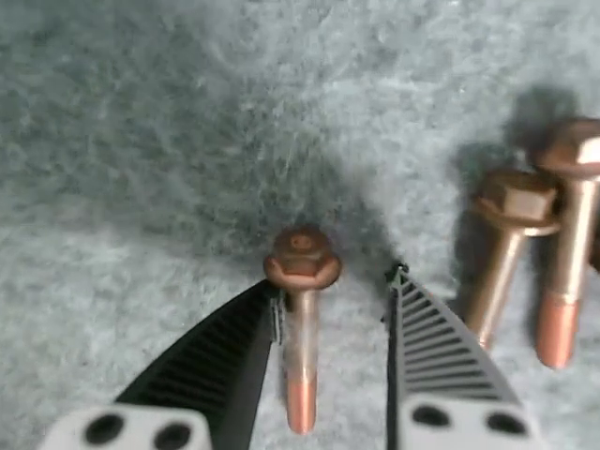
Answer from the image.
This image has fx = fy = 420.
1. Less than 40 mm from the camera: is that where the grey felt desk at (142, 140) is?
No.
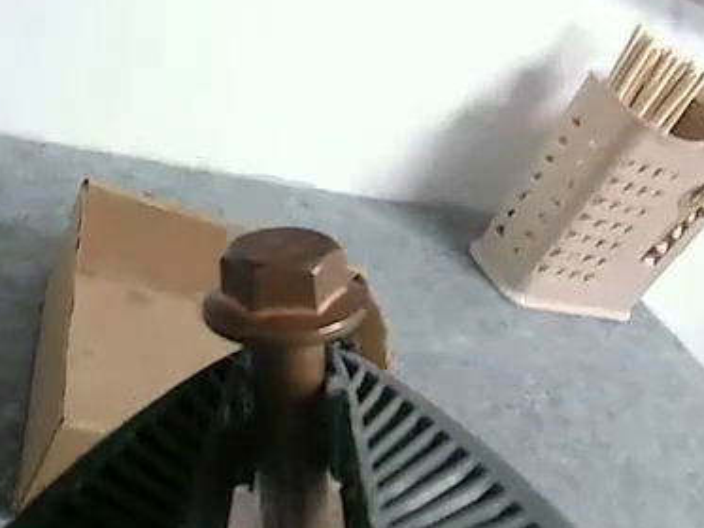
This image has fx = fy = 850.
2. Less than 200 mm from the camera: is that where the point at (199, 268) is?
No.
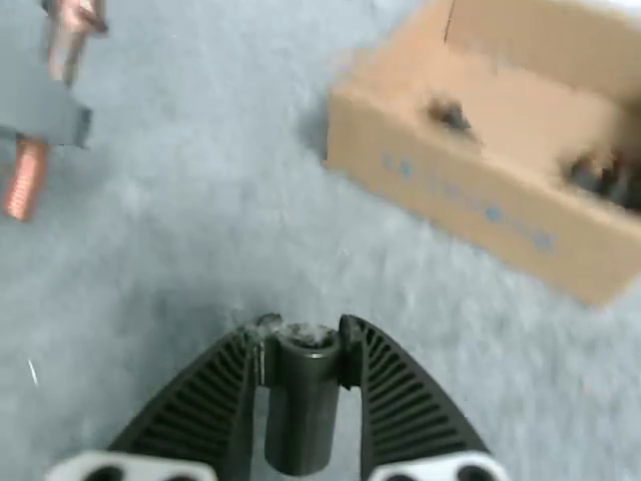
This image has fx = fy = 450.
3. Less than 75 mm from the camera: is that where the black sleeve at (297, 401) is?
No.
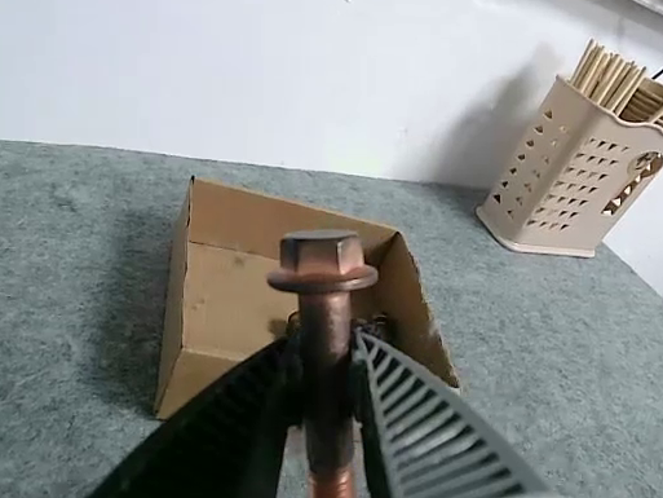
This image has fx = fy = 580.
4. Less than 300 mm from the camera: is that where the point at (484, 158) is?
No.
